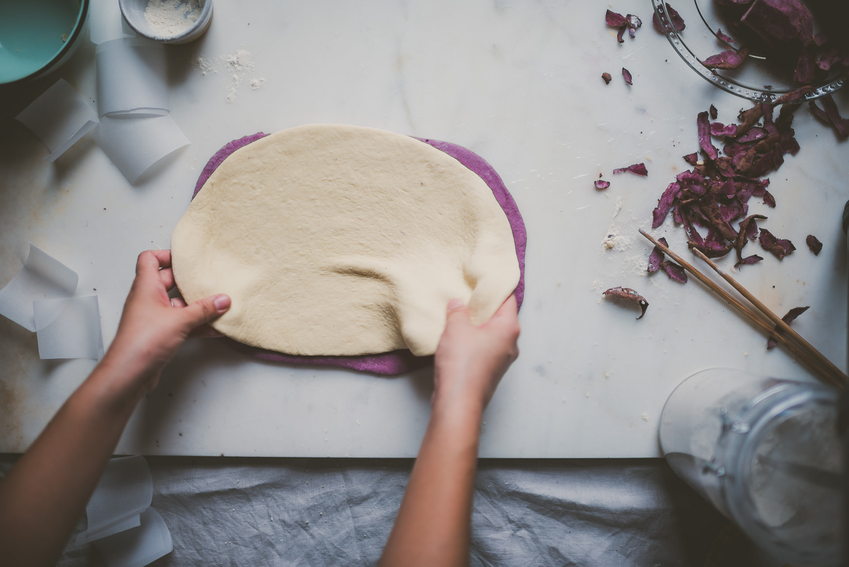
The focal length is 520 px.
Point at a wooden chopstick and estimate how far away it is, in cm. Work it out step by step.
Pixel: (748, 312)
Edge pixels: (641, 229), (843, 385)
Size in the image = sqrt((843 - 641)**2 + (385 - 229)**2) = 255 px
True size ~ 22.4 cm
Distance = focal length * true size / size in the image = 520 * 22.4 / 255 = 45.7 cm
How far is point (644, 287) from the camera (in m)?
0.459
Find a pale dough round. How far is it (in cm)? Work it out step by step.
Pixel: (345, 243)
Edge pixels: (171, 239), (513, 246)
Size in the image = sqrt((513 - 171)**2 + (246 - 239)**2) = 342 px
True size ~ 28.4 cm
Distance = focal length * true size / size in the image = 520 * 28.4 / 342 = 43.2 cm
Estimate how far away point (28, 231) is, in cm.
45.7
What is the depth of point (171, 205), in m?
0.459
